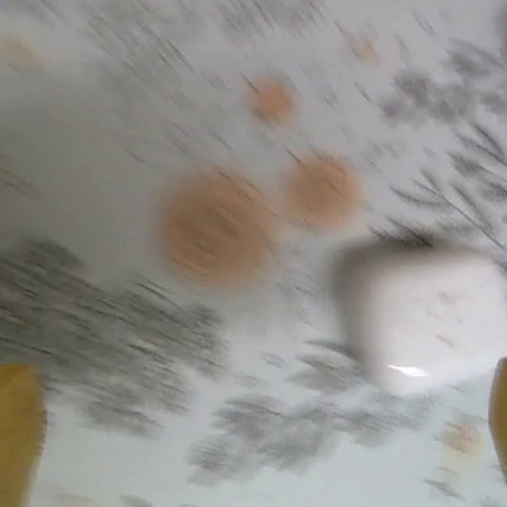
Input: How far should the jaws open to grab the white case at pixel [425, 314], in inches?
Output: 2.3 in.
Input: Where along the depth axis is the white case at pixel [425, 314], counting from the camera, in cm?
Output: 20.1 cm.
